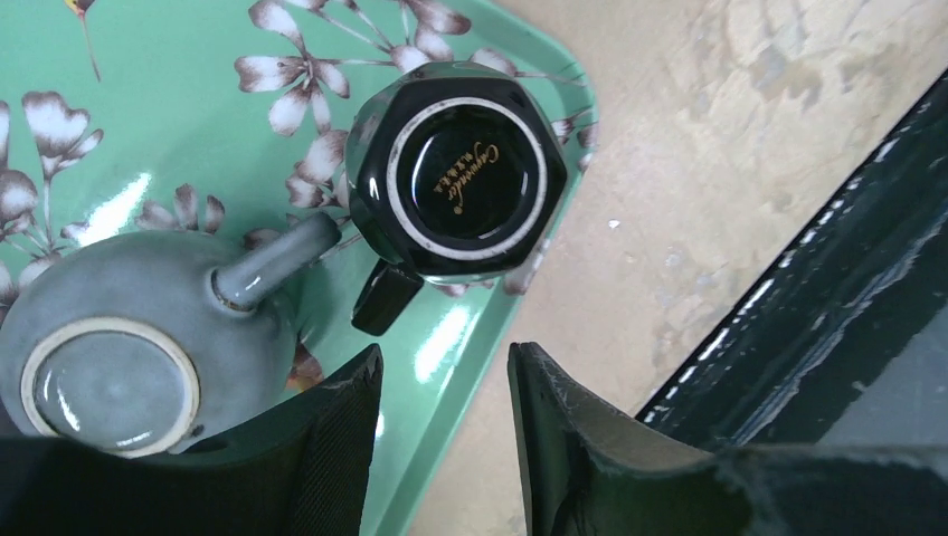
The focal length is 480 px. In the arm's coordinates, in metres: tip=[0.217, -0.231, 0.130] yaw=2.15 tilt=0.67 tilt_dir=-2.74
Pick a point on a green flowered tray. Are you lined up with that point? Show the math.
Green flowered tray: at (182, 101)
Spot straight below the gripper: (437, 283)
Error right in the picture ≈ -0.117 m
Error up in the picture ≈ 0.091 m
Picture right, in the arm's axes = (cos(yaw), sin(yaw)) = (cos(2.15), sin(2.15)) = (-0.547, 0.837)
Picture up, in the arm's axes = (-sin(yaw), cos(yaw)) = (-0.837, -0.547)
Move = error right · picture right + error up · picture up = -0.117 · (-0.547, 0.837) + 0.091 · (-0.837, -0.547) = (-0.012, -0.148) m
Goal = tip + move = (0.217, -0.231) + (-0.012, -0.148) = (0.205, -0.379) m
Length of the move = √((-0.012)² + (-0.148)²) = 0.148 m
Lined up (within 0.02 m)? 0.148 ≥ 0.02, so no
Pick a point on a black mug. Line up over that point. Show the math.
Black mug: at (455, 170)
Spot straight below the gripper: (437, 283)
Error right in the picture ≈ 0.001 m
Error up in the picture ≈ 0.056 m
Picture right, in the arm's axes = (cos(yaw), sin(yaw)) = (cos(2.15), sin(2.15)) = (-0.547, 0.837)
Picture up, in the arm's axes = (-sin(yaw), cos(yaw)) = (-0.837, -0.547)
Move = error right · picture right + error up · picture up = 0.001 · (-0.547, 0.837) + 0.056 · (-0.837, -0.547) = (-0.047, -0.030) m
Goal = tip + move = (0.217, -0.231) + (-0.047, -0.030) = (0.170, -0.261) m
Length of the move = √((-0.047)² + (-0.030)²) = 0.056 m
Lined up before the move (within 0.02 m)? 0.056 ≥ 0.02, so no
